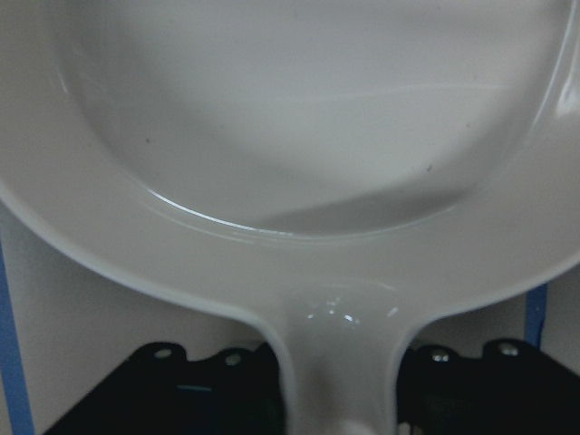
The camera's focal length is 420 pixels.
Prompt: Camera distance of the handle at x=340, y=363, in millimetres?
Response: The depth is 130 mm.

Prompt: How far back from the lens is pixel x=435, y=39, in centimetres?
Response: About 17 cm from the camera.

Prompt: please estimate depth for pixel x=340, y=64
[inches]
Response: It's about 7 in away.

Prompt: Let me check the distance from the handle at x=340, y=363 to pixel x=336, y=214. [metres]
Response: Straight line: 0.07 m.

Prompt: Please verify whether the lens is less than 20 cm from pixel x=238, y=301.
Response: Yep

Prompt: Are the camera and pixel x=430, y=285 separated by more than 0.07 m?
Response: Yep

